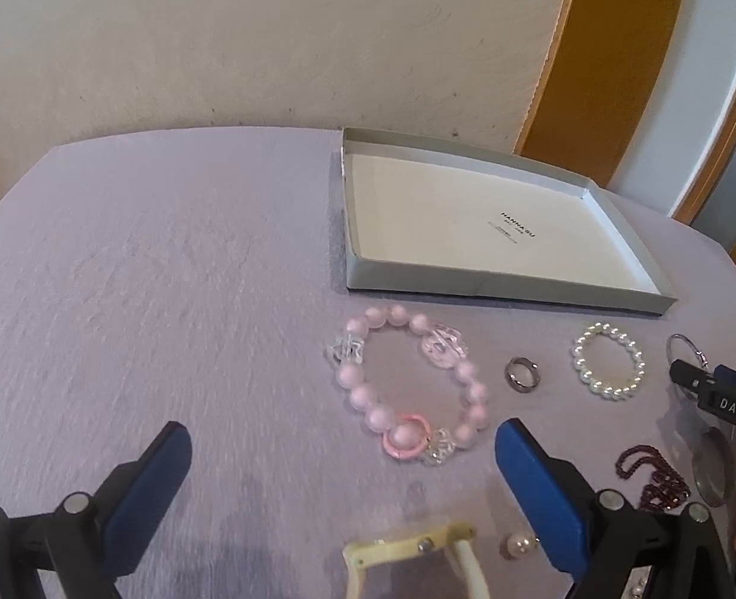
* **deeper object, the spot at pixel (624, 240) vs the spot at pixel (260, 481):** the spot at pixel (624, 240)
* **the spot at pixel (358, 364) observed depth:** 18.3cm
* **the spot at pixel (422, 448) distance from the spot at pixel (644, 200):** 58.4cm
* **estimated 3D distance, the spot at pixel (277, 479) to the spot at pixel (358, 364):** 7.0cm
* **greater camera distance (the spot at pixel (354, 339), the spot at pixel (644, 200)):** the spot at pixel (644, 200)
